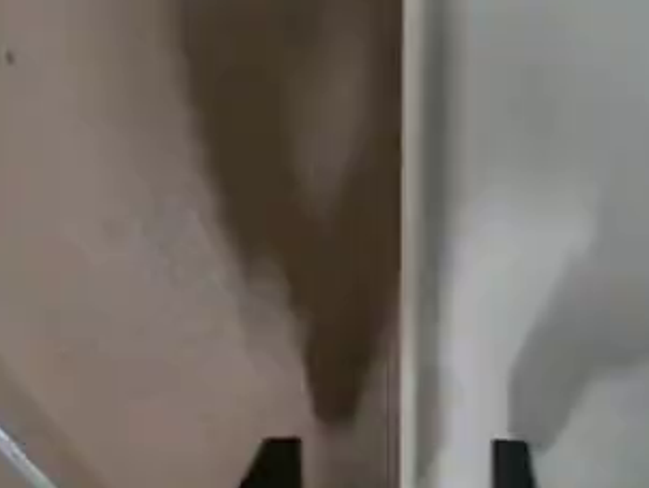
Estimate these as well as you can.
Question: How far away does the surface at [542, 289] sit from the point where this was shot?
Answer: 15.5cm

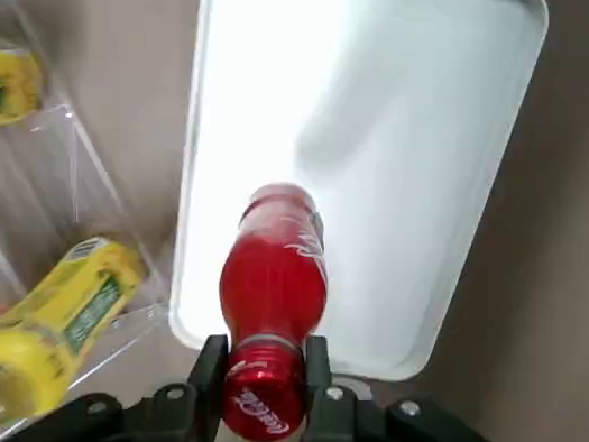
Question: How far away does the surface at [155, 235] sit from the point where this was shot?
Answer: 42.0cm

